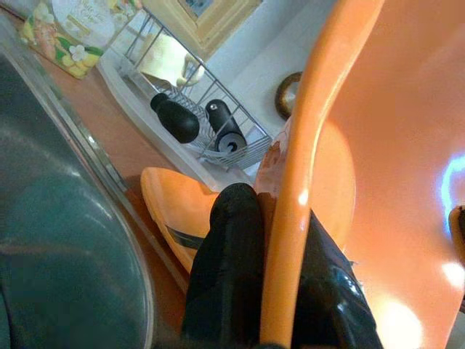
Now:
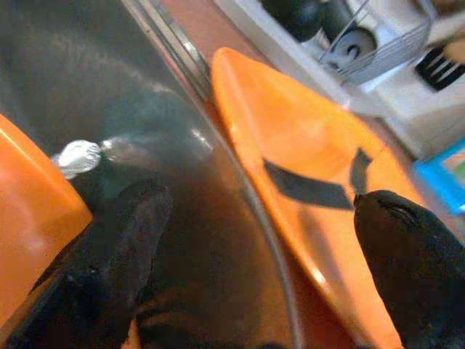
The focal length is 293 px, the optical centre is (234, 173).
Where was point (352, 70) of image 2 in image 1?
[233, 159]
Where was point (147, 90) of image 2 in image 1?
[62, 175]
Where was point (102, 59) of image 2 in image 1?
[27, 151]
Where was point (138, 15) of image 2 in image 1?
[60, 125]
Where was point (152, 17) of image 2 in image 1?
[70, 125]
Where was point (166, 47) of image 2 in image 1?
[79, 147]
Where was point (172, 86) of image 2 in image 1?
[82, 173]
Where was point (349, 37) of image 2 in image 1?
[227, 137]
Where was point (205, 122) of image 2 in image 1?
[104, 197]
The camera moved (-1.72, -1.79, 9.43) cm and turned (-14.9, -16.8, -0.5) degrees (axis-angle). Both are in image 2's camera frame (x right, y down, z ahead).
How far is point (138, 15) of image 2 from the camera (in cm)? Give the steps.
Same point in image 1: (60, 125)
Lens distortion: small
Corrected for the turn = (60, 125) rotated by (14.9, 16.8, 0.5) degrees = (154, 51)
Disparity in y = 51 − 15 = 36 px
Pixels from centre = 51 − 173 = -122 px
Depth = (focal length × move down − pixels from centre × move ahead) / disparity = (293 × (-1.79) − (-122) × 9.43) / 36 = (-524.47 − (-1150.46)) / 36 = 625.99 / 36 = 17.4 cm
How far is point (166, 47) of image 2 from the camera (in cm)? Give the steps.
Same point in image 1: (79, 147)
Lens distortion: small
Corrected for the turn = (79, 147) rotated by (14.9, 16.8, 0.5) degrees = (172, 72)
Disparity in y = 72 − 47 = 25 px
Pixels from centre = 72 − 173 = -101 px
Depth = (focal length × move down − pixels from centre × move ahead) / disparity = (293 × (-1.79) − (-101) × 9.43) / 25 = (-524.47 − (-952.43)) / 25 = 427.96 / 25 = 17.1 cm
